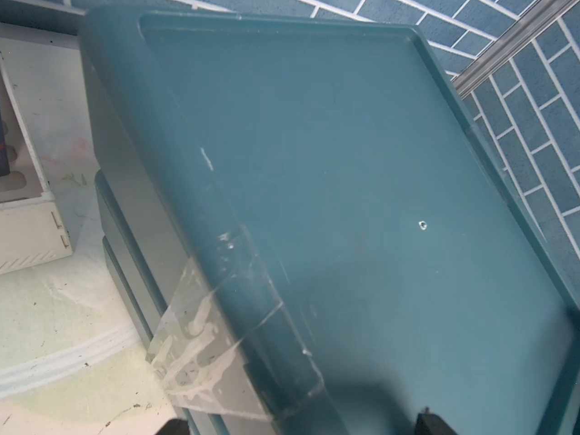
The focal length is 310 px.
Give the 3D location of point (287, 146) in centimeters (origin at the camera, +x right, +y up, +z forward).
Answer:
(-0.1, 2.3, 11.3)

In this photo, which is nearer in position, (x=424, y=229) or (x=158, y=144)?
(x=158, y=144)

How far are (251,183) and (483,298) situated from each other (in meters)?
0.120

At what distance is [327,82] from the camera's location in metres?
0.139

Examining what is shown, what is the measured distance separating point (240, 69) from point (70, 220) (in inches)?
9.42

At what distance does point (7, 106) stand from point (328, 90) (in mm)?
221

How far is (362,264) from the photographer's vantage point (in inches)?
4.19

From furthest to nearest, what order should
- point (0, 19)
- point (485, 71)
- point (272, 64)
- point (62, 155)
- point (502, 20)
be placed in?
point (485, 71)
point (502, 20)
point (0, 19)
point (62, 155)
point (272, 64)

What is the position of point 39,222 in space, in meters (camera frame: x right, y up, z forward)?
(-0.164, -0.004, 0.208)

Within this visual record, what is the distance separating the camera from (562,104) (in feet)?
1.841

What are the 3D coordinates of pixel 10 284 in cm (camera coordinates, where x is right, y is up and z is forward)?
(-21.3, -4.9, 23.9)

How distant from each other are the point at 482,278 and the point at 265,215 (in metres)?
0.116

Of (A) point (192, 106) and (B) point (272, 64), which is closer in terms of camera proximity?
(A) point (192, 106)

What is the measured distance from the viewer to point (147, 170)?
0.294 feet

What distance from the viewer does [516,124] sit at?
627 mm

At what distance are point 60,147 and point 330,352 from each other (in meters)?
0.321

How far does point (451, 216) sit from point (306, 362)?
0.362 ft

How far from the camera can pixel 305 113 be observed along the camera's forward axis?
12.5 cm

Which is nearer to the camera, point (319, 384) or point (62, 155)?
point (319, 384)

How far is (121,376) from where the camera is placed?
0.803ft

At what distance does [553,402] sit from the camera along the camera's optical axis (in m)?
0.130

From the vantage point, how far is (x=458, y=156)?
175 mm

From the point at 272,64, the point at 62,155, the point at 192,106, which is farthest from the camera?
the point at 62,155
